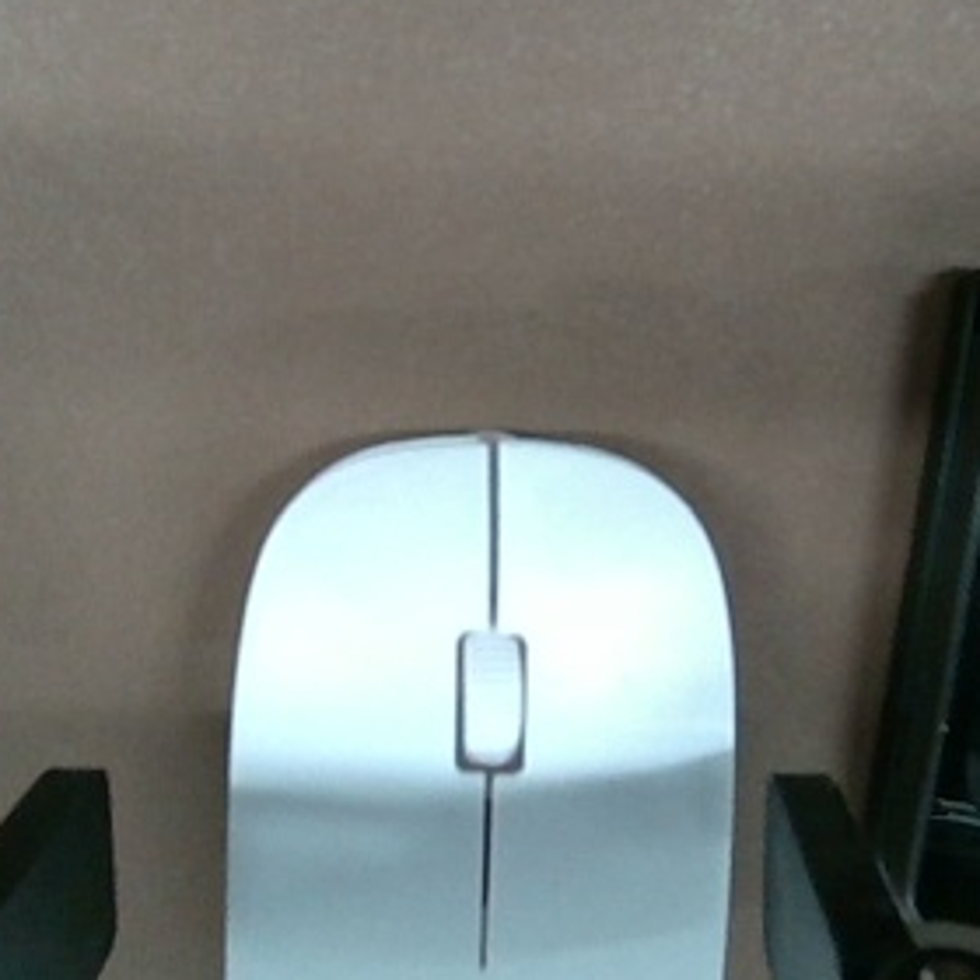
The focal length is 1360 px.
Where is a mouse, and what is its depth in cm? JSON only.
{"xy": [484, 687], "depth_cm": 14.6}
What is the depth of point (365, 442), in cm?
16.2
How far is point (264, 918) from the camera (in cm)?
14.8
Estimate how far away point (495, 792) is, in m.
0.147
